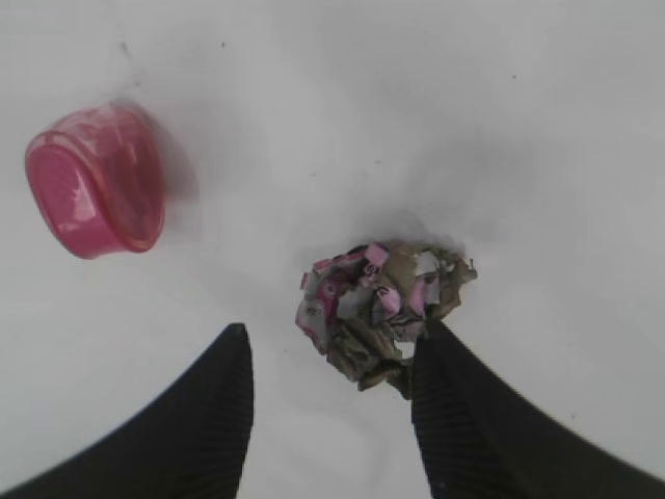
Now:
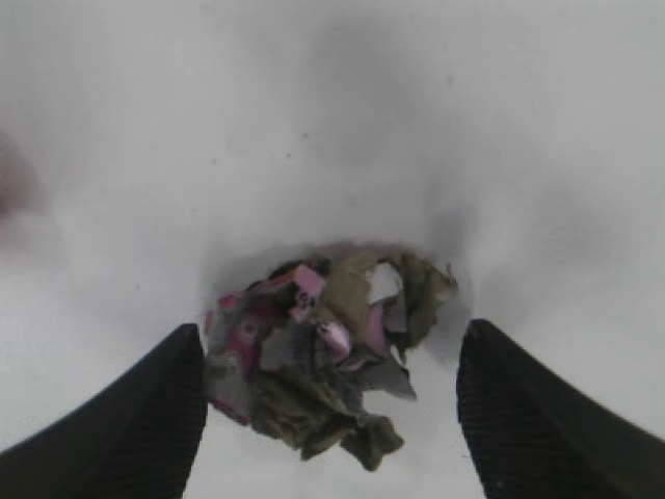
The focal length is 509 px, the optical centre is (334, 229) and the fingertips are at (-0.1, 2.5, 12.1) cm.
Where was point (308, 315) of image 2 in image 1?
[372, 281]
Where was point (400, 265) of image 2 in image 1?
[438, 254]
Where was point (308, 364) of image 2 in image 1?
[367, 321]
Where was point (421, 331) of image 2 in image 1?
[449, 305]
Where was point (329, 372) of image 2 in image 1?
[383, 326]
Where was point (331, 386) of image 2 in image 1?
[384, 334]
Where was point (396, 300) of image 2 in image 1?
[433, 279]
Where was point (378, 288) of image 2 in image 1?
[422, 266]
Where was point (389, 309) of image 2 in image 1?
[427, 285]
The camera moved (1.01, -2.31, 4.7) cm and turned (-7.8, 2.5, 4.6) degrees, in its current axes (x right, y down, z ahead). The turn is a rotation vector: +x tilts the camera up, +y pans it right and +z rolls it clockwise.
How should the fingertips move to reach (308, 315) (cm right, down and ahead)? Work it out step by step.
Match in image 1: (372, 281)
Lens distortion: small
Without the rotation = (372, 281) rotated by (7.8, -2.5, -4.6) degrees = (351, 209)
Shift in y = 209 - 315 = -106 px
Pixels from centre = 209 - 229 = -20 px
Depth = (focal length × move down - pixels from centre × move ahead) / shift = (509 × (-2.31) - (-20) × 4.7) / (-106) = (-1175.79 - (-94)) / (-106) = -1081.79 / (-106) = 10.2 cm
Right of the camera = (x - centre x) × depth / focal length = (308 - 334) × 10.2 / 509 = -0.5 cm
Down from the camera = (y - centre y) × depth / focal length = (315 - 229) × 10.2 / 509 = 1.7 cm
From the fingertips = (right, down, depth) - fingertips = (-0.5, 1.7, 10.2) - (-0.1, 2.5, 12.1) = (-0.4, -0.8, -1.9) cm
Between the fingers? maybe
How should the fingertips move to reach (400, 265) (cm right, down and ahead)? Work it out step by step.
Match in image 1: (438, 254)
Lens distortion: small
Without the rotation = (438, 254) rotated by (7.8, -2.5, -4.6) degrees = (414, 177)
Shift in y = 177 - 265 = -88 px
Pixels from centre = 177 - 229 = -52 px
Depth = (focal length × move down - pixels from centre × move ahead) / shift = (509 × (-2.31) - (-52) × 4.7) / (-88) = (-1175.79 - (-244.4)) / (-88) = -931.39 / (-88) = 10.6 cm
Right of the camera = (x - centre x) × depth / focal length = (400 - 334) × 10.6 / 509 = 1.4 cm
Down from the camera = (y - centre y) × depth / focal length = (265 - 229) × 10.6 / 509 = 0.7 cm
From the fingertips = (right, down, depth) - fingertips = (1.4, 0.7, 10.6) - (-0.1, 2.5, 12.1) = (1.5, -1.8, -1.5) cm
Between the fingers? no
